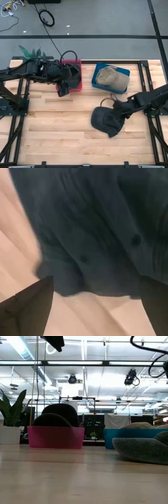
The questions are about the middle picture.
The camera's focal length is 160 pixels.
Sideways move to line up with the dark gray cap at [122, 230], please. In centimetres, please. Just about 3.2 cm to the right.
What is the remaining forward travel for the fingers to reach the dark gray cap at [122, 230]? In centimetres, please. That'd be 6.6 cm.
